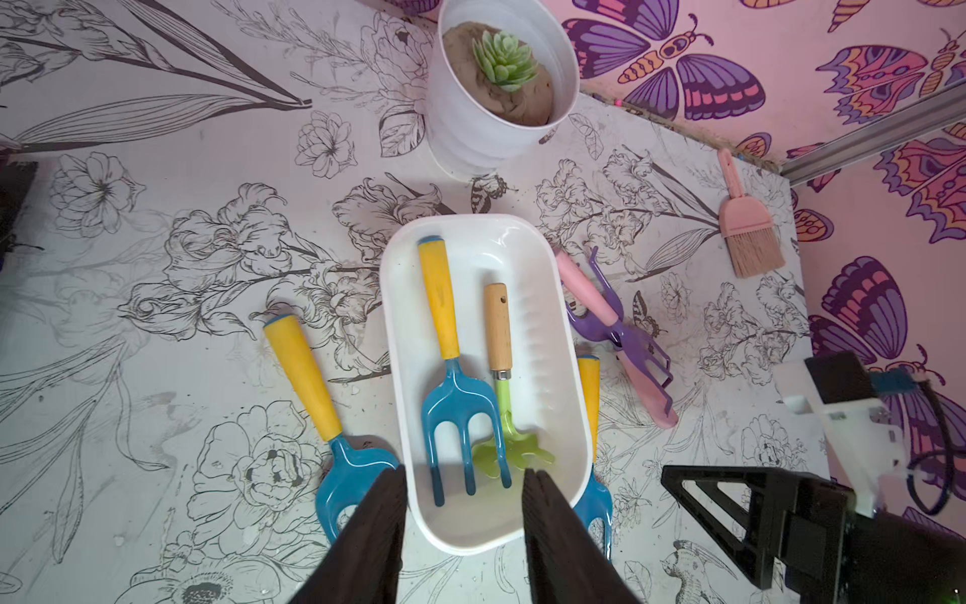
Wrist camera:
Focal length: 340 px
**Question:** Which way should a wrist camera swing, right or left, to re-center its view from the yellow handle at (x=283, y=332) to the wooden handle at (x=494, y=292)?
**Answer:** right

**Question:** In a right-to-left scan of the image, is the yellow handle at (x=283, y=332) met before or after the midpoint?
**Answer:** after

